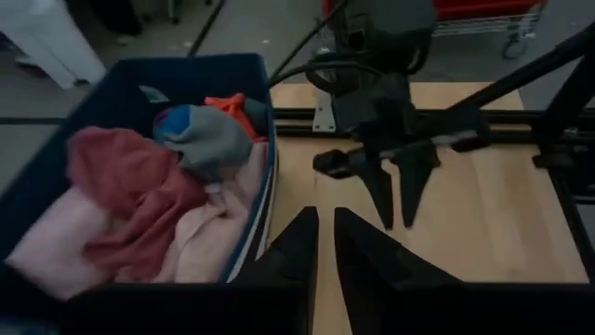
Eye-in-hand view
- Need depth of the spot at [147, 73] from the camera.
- ~0.485 m
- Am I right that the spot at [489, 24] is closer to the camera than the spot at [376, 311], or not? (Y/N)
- N
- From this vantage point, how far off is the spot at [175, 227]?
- ~0.290 m
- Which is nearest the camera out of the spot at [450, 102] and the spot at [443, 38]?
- the spot at [450, 102]
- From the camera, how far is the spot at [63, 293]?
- ~0.297 m
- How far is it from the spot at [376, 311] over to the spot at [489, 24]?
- ~2.112 m
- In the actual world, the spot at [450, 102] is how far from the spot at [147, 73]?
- ~0.606 m
